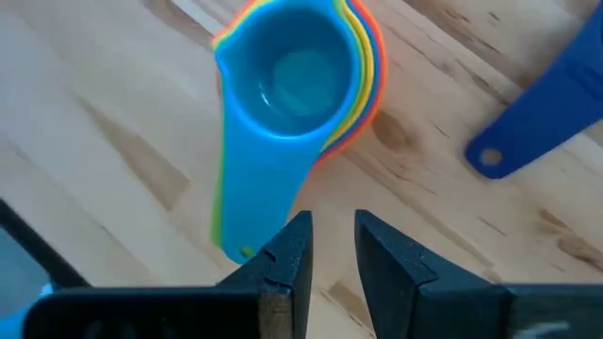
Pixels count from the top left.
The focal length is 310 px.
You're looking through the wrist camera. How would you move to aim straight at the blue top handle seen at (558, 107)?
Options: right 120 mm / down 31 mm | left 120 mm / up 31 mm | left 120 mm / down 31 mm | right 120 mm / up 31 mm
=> right 120 mm / up 31 mm
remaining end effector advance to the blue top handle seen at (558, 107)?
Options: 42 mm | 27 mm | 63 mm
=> 63 mm
